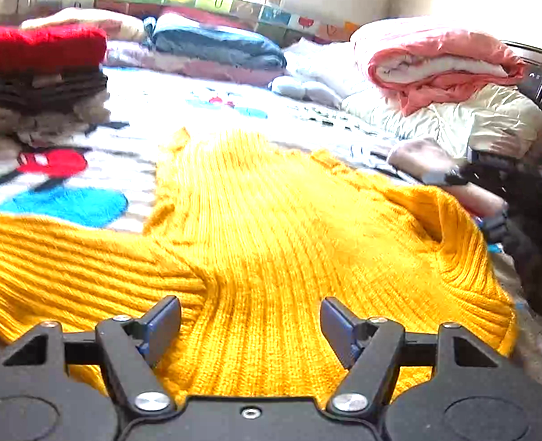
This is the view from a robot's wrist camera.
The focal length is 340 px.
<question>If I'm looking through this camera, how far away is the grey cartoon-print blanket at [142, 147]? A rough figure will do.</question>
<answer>15 in</answer>
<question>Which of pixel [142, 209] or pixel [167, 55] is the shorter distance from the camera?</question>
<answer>pixel [142, 209]</answer>
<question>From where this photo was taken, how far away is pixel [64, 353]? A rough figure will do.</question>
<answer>3 in</answer>
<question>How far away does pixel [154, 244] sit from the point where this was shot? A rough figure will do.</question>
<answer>8 in</answer>
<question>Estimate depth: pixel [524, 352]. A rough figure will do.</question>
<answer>8 in</answer>
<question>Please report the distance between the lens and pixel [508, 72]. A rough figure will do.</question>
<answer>33 in</answer>
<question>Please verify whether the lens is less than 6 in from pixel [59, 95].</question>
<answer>no</answer>
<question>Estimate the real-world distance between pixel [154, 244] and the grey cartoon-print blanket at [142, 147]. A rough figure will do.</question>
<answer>9 in</answer>
